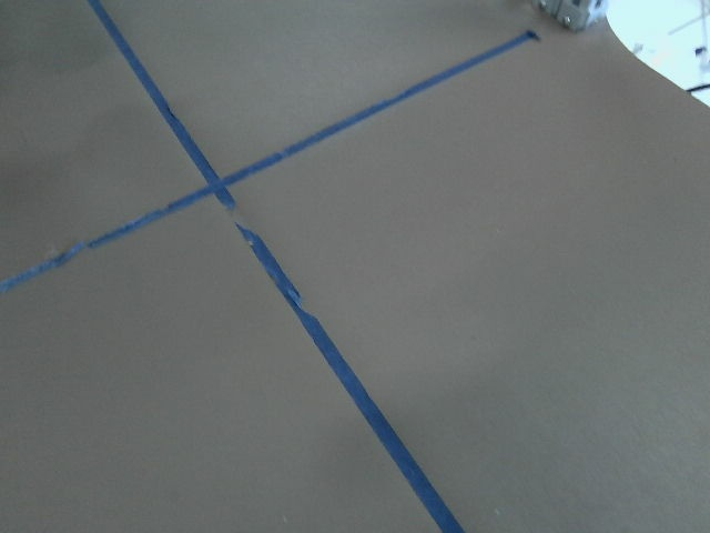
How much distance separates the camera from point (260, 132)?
1.438ft

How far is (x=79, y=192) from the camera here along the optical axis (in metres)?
0.40

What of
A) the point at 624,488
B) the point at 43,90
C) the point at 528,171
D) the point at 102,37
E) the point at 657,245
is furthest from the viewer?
the point at 102,37

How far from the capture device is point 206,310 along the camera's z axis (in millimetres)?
347

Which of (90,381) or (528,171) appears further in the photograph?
(528,171)

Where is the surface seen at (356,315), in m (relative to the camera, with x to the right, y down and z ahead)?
(0.000, 0.034, 0.345)

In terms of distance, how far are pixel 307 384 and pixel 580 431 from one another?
0.17 metres

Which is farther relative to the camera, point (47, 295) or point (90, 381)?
point (47, 295)

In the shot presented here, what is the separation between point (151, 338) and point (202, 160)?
159 millimetres

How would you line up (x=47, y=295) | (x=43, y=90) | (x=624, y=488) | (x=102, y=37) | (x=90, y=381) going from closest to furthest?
1. (x=624, y=488)
2. (x=90, y=381)
3. (x=47, y=295)
4. (x=43, y=90)
5. (x=102, y=37)

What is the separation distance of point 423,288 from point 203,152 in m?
0.22

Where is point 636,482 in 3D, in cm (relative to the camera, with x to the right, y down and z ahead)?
(15.9, 12.3, 29.0)

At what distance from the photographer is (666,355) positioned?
33.1cm

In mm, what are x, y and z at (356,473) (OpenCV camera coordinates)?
(0, 119, 292)

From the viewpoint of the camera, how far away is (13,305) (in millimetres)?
347

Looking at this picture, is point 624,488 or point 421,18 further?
point 421,18

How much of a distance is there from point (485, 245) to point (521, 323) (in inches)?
2.55

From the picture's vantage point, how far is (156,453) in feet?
0.97

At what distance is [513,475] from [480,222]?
18.0 cm

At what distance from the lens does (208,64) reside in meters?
0.49

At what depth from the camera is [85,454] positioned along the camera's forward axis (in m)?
0.29

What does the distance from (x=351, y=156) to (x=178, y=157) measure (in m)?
0.14

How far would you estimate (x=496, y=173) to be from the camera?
1.358 feet
